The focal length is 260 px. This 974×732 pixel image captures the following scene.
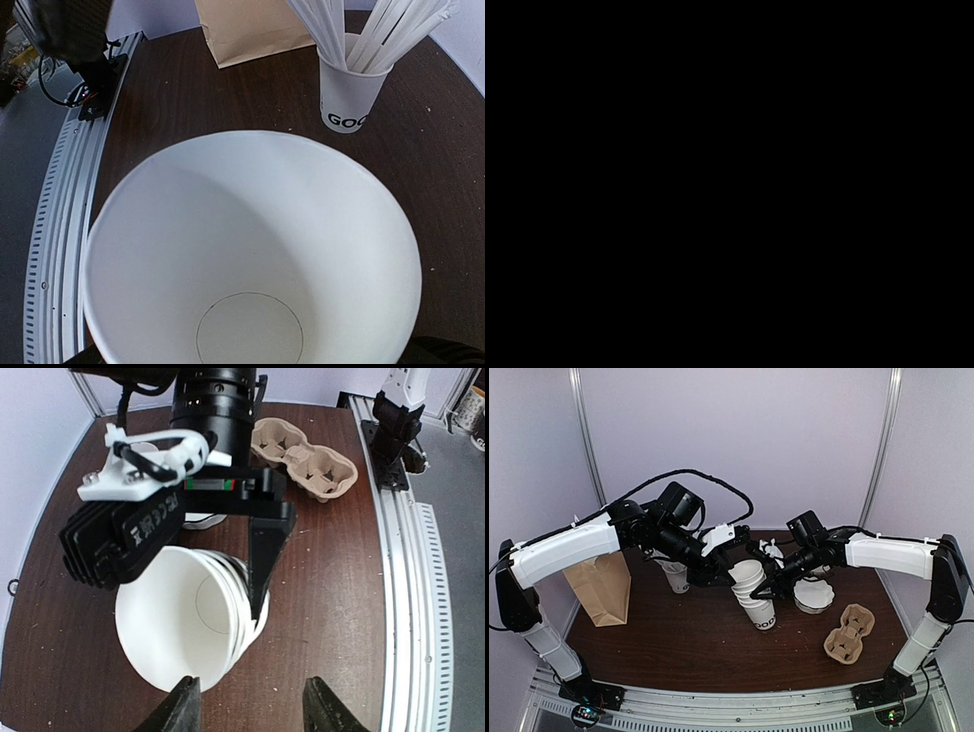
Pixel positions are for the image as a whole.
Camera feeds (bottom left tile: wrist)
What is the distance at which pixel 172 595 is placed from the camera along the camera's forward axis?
0.207m

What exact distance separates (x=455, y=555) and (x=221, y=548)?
416 millimetres

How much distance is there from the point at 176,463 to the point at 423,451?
0.582 meters

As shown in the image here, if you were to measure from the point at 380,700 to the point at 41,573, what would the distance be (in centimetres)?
63.4

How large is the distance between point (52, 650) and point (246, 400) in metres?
0.474

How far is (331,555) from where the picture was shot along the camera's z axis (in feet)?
1.231

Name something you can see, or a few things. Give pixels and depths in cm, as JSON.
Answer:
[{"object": "cardboard cup carrier", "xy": [303, 455], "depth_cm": 40.3}]

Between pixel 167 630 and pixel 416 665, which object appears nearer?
pixel 167 630

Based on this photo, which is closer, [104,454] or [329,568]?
[329,568]

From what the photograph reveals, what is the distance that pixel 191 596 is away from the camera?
0.760ft

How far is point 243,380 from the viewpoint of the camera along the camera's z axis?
0.442 feet

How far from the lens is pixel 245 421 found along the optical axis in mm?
145

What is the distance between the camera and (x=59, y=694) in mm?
306

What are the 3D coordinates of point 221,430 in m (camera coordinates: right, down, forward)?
(-0.016, -0.075, 0.138)

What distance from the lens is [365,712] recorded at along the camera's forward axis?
28.3 centimetres

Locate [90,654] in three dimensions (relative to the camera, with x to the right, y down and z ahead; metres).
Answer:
(-0.252, 0.154, 0.333)

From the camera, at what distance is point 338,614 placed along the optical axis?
340mm

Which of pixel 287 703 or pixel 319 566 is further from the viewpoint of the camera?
pixel 319 566
